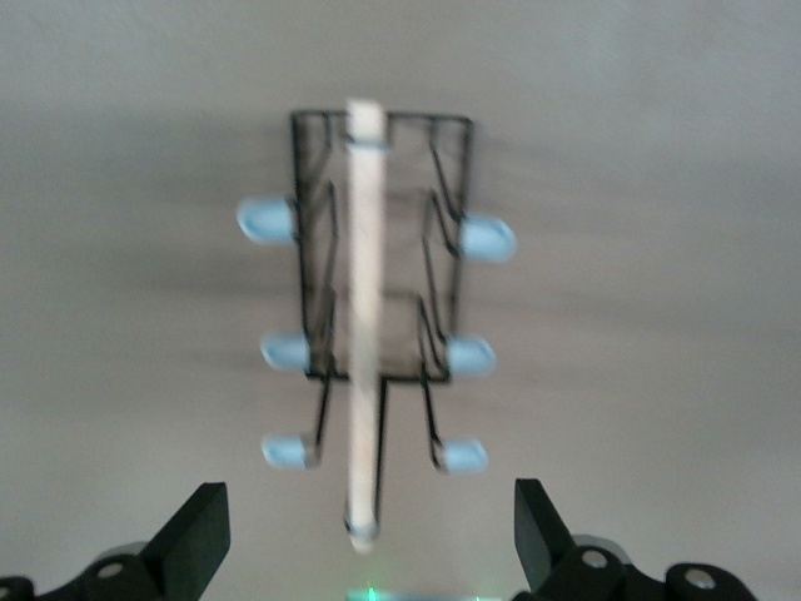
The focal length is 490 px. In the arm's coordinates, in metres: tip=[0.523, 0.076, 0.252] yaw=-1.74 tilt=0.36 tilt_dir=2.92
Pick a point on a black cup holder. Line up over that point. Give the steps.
Black cup holder: at (423, 311)
Going straight down, the gripper lands at: (396, 245)
Gap right in the picture ≈ 0.021 m
Gap up in the picture ≈ -0.059 m
Picture right, in the arm's axes = (cos(yaw), sin(yaw)) = (cos(-1.74), sin(-1.74)) = (-0.168, -0.986)
Picture up, in the arm's axes = (-sin(yaw), cos(yaw)) = (0.986, -0.168)
Move = gap right × picture right + gap up × picture up = 0.021 × (-0.168, -0.986) + (-0.059) × (0.986, -0.168) = (-0.062, -0.011) m
Target = tip + move = (0.523, 0.076) + (-0.062, -0.011) = (0.461, 0.065) m
Length of the move = √((-0.062)² + (-0.011)²) = 0.063 m
Lined up before moving (within 0.02 m)? 0.063 ≥ 0.02, so no
